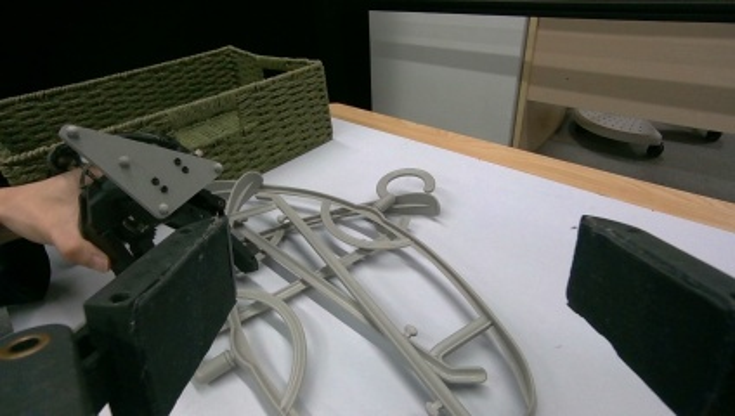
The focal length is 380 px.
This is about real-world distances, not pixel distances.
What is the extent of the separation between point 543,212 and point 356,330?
239mm

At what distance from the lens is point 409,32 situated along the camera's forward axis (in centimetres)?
158.8

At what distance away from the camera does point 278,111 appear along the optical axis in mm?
509

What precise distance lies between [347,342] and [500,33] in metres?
1.42

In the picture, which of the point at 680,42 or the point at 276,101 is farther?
the point at 680,42

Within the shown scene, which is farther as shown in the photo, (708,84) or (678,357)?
(708,84)

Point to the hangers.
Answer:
(347, 260)

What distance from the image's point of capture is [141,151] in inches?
9.92

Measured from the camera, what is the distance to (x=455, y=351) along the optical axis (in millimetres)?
272

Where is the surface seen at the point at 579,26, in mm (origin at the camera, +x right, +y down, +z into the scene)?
(698, -593, 1226)

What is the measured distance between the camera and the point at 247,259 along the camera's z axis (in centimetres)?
33.5

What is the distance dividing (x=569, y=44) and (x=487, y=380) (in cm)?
136.1

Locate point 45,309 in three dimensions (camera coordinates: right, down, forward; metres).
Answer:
(-0.293, 0.093, 0.341)

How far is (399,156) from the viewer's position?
52.9 centimetres

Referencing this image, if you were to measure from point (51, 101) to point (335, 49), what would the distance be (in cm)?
116.8

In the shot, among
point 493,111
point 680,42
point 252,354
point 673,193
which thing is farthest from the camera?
point 493,111

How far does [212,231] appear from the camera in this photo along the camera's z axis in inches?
3.27

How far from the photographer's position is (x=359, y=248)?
0.36 metres
